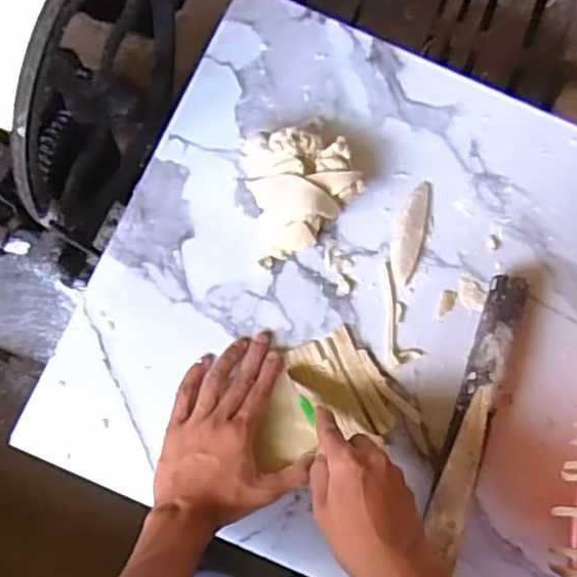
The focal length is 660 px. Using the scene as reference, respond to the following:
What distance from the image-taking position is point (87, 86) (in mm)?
651

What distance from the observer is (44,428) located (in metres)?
0.577

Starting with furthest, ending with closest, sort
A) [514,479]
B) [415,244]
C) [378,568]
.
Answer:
[415,244]
[514,479]
[378,568]

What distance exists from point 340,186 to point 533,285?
7.92 inches

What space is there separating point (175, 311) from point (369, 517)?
277 mm

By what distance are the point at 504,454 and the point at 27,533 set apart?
120.6cm

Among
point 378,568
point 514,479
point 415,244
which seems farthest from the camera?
point 415,244

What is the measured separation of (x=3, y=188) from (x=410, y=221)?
366mm

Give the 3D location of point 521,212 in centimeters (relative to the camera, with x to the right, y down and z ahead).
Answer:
(22.4, -6.7, 65.3)

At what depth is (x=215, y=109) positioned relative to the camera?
2.230ft

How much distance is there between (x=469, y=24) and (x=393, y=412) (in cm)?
84.3

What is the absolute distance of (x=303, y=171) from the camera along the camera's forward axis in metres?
0.612

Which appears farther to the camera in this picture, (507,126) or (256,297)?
(507,126)

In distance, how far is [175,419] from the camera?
56.4cm

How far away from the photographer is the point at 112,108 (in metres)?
0.667

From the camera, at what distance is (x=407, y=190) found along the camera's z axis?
65.5 centimetres

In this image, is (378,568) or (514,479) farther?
(514,479)

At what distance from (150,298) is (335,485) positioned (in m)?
0.261

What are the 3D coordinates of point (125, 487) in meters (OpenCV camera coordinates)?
(-0.143, 0.176, 0.560)

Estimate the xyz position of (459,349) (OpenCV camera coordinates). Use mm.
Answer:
(157, 59, 599)

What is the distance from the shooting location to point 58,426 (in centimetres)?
57.7

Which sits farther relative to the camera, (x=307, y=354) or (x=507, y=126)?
(x=507, y=126)

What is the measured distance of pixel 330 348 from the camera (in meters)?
0.598
